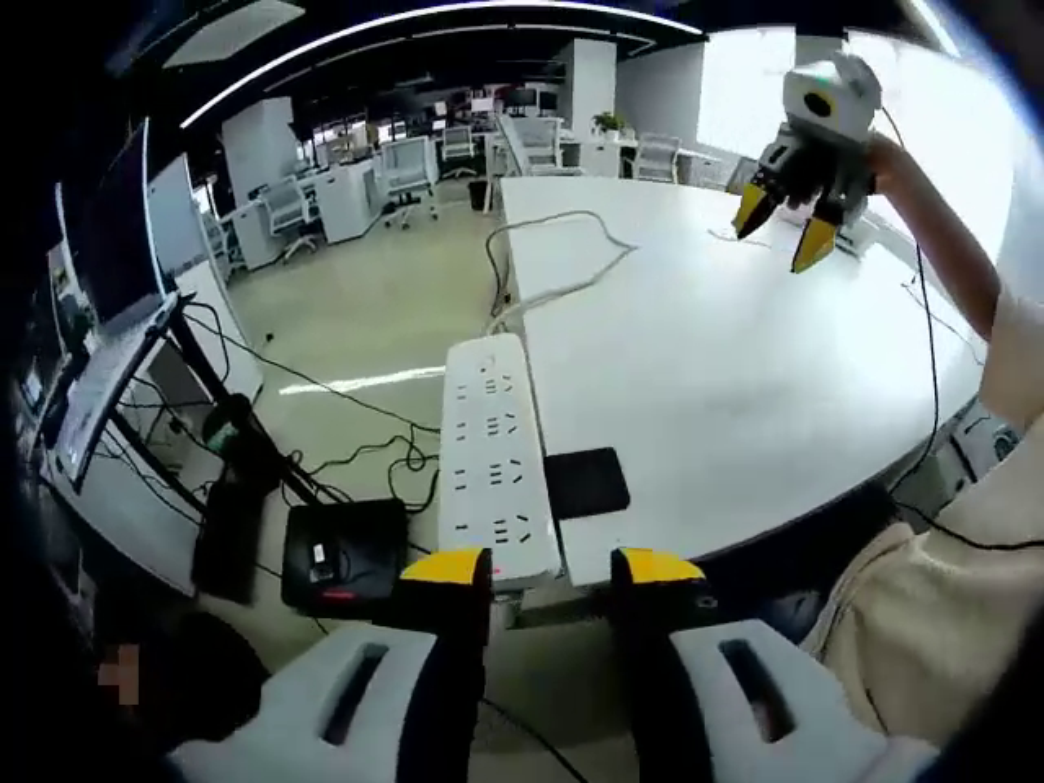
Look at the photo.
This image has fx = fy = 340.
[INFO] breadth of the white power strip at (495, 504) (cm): 7.2
